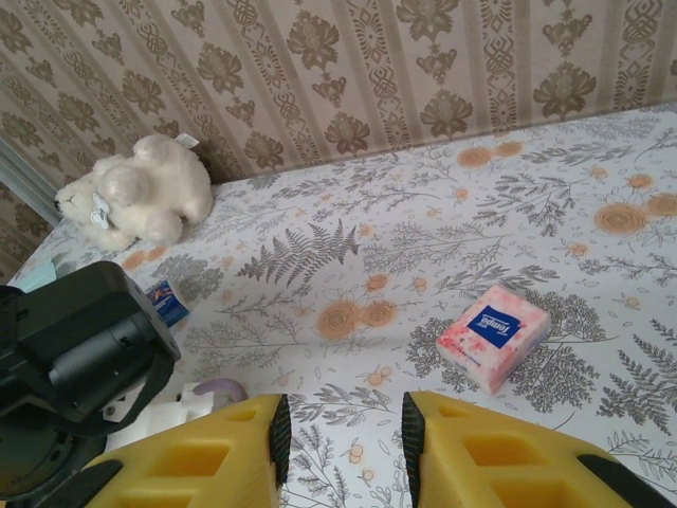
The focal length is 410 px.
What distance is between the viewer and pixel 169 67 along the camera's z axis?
573mm

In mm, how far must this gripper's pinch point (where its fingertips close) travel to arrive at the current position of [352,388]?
277

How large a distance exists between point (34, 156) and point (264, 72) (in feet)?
1.69

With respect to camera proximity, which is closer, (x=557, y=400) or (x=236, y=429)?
(x=236, y=429)

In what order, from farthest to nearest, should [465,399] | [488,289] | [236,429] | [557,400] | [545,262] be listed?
[545,262] → [488,289] → [465,399] → [557,400] → [236,429]

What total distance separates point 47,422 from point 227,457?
214 millimetres

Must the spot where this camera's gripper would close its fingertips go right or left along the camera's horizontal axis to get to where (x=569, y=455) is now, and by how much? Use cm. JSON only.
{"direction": "right", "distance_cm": 3.3}

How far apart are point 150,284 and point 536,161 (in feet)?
1.68

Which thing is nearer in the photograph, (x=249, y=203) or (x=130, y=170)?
(x=130, y=170)

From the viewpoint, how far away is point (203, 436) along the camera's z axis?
2.76 inches

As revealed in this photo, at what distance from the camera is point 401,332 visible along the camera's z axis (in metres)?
0.38

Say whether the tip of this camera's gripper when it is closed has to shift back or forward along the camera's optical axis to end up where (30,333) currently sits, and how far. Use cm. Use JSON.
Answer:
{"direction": "forward", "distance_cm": 9.3}

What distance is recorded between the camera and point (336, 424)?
341 millimetres

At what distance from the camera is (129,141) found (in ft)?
2.27

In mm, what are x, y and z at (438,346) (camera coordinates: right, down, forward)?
(79, 75, 336)

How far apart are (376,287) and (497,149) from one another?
0.782 ft

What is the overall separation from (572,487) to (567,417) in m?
0.28

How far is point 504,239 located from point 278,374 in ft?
0.84

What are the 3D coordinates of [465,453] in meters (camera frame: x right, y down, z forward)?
(0.019, 0.031, 0.064)

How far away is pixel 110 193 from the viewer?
1.673 ft

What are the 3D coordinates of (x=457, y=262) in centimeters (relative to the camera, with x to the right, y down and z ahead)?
(11.5, 0.9, 41.1)

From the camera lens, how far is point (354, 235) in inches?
19.18

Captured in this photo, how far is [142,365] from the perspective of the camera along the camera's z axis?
0.710 ft

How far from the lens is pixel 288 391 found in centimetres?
37.8

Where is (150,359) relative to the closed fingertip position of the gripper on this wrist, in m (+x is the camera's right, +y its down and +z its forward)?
(-0.103, 0.021, 0.125)

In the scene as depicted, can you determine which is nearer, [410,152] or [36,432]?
[36,432]

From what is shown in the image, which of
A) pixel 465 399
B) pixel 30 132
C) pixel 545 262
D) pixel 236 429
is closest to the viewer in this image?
pixel 236 429
